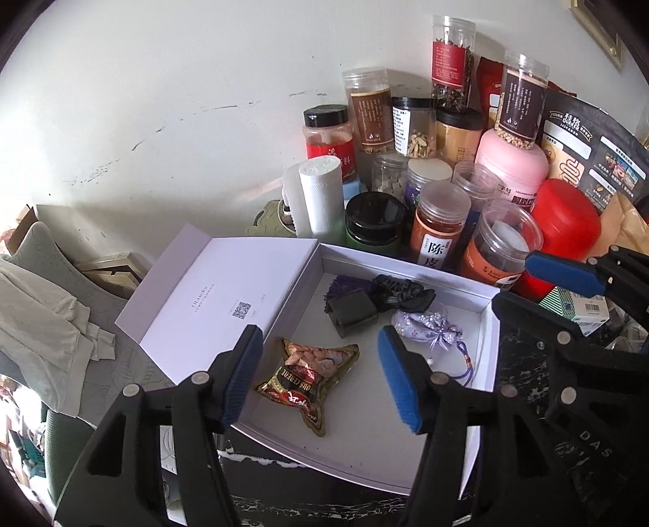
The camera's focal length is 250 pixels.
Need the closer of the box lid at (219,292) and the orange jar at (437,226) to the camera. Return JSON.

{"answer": "orange jar"}

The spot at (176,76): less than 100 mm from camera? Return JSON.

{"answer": false}

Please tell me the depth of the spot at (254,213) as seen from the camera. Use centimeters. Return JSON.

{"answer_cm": 49}

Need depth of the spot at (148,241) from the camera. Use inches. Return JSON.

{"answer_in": 22}

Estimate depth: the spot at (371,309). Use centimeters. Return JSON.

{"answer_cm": 27}

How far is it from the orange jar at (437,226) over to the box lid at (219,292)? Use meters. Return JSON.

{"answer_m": 0.28}

